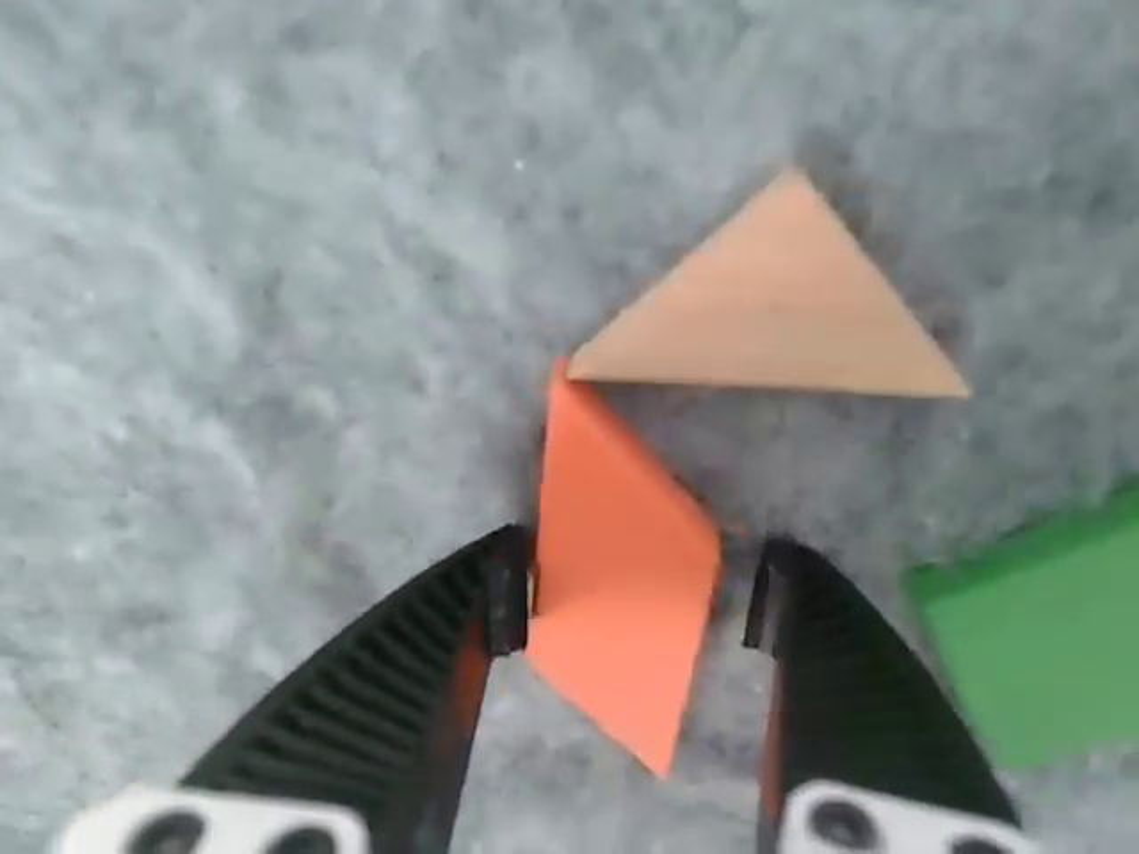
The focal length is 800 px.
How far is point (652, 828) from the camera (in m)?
0.141
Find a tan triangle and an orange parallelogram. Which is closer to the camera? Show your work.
Tan triangle: pixel (766, 324), depth ≈ 9.2 cm
Orange parallelogram: pixel (623, 579), depth ≈ 11.3 cm
Compare the depths: 9.2 < 11.3
Answer: tan triangle
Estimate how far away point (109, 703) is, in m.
0.135
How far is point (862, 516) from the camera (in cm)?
10.6
